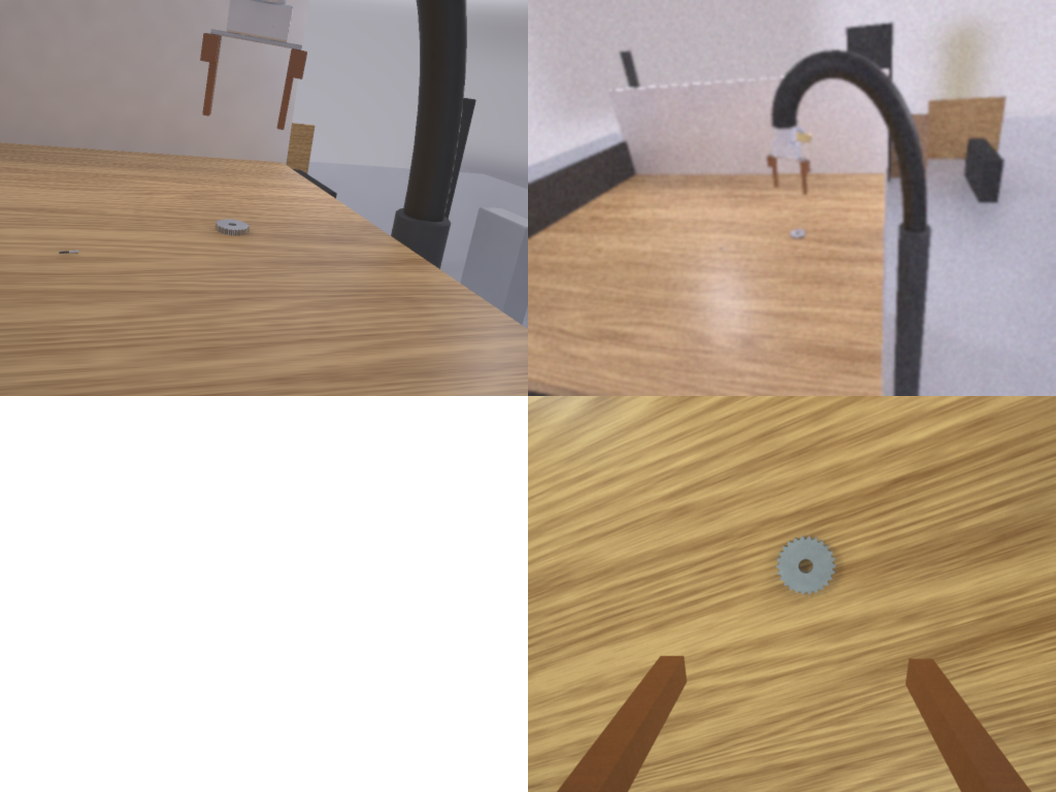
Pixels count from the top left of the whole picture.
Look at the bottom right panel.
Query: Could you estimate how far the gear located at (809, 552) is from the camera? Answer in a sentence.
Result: The camera sees the gear located at (809, 552) at a depth of 26.6cm.
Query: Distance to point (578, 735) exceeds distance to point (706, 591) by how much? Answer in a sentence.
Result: Behind point (706, 591), at a greater camera distance, sits point (578, 735), by 5.2cm.
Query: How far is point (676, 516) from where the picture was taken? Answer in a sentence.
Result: The distance from the camera to point (676, 516) is 27.3cm.
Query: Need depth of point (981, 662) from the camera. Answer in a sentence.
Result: The distance between the camera and point (981, 662) comes out to 29.1cm.
